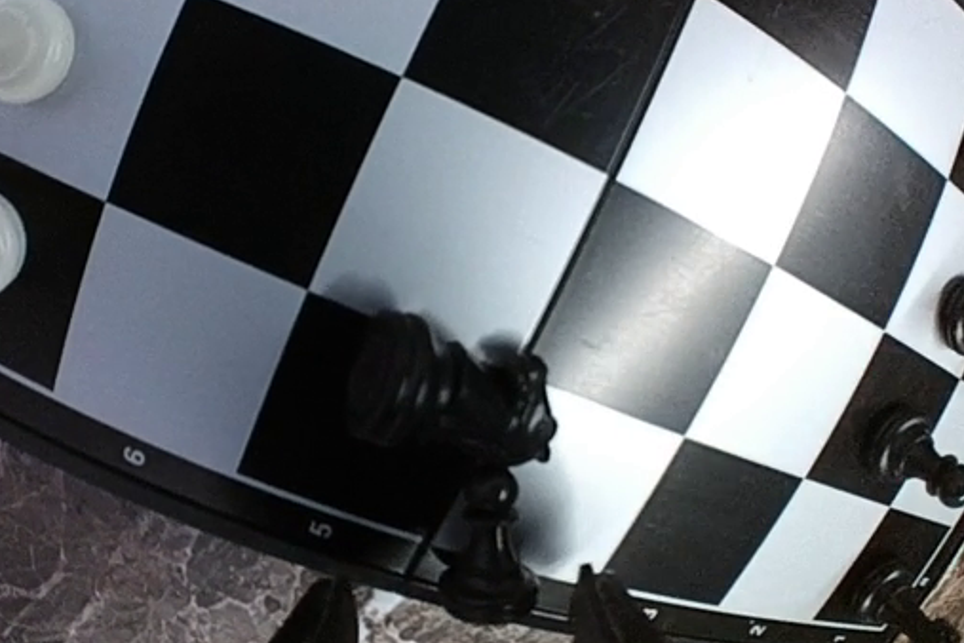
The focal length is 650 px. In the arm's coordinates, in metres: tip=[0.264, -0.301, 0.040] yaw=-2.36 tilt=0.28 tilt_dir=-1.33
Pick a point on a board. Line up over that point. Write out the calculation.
Board: pixel (628, 90)
Where the gripper would land: (464, 606)
Error right in the image: about 0.025 m
Error up in the image: about 0.076 m
Image right, in the arm's axes = (cos(yaw), sin(yaw)) = (cos(-2.36), sin(-2.36)) = (-0.710, -0.704)
Image up, in the arm's axes = (-sin(yaw), cos(yaw)) = (0.704, -0.710)
Move = error right * image right + error up * image up = 0.025 * (-0.710, -0.704) + 0.076 * (0.704, -0.710) = (0.036, -0.072) m
Goal = tip + move = (0.264, -0.301) + (0.036, -0.072) = (0.300, -0.373) m
Distance to move = sqrt(0.036^2 + (-0.072)^2) = 0.080 m
Already lined up (within 0.02 m)? 0.080 >= 0.02, so no
